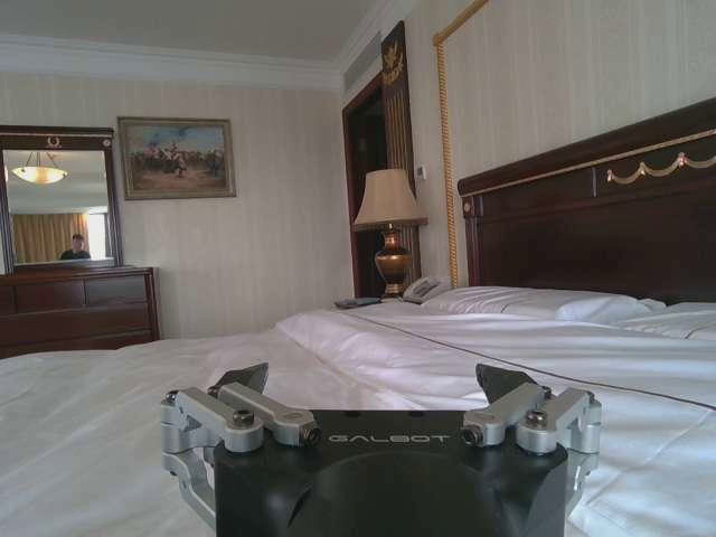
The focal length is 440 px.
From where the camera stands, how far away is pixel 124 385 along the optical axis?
921mm

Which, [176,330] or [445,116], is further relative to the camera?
[176,330]

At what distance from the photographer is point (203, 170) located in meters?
3.326

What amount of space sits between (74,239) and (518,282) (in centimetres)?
288.4

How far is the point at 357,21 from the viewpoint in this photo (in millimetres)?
3039

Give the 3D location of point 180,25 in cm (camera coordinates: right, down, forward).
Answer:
(-114.7, -164.4, 289.0)

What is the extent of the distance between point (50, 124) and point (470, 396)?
3.467 meters

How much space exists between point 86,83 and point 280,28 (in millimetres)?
1414

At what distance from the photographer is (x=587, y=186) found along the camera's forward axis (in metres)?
1.465

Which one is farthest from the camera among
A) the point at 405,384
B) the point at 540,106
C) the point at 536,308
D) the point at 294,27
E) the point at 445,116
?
the point at 294,27

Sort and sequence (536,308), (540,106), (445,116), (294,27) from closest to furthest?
(536,308)
(540,106)
(445,116)
(294,27)

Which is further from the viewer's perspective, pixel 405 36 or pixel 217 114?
pixel 217 114

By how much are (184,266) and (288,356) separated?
248.3cm

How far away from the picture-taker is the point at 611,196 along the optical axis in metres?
1.385

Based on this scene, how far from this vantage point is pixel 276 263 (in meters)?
3.533

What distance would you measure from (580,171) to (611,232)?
23.6 centimetres

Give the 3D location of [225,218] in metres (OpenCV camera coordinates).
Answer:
(-0.989, -0.415, 3.394)

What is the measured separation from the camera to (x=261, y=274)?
3.493 meters

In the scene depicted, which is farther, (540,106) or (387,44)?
(387,44)

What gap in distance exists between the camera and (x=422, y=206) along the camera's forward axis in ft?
8.487

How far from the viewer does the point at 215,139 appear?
3354mm

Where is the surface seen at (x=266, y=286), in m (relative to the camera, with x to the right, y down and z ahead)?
(-0.689, 0.117, 3.507)

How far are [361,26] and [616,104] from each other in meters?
2.204
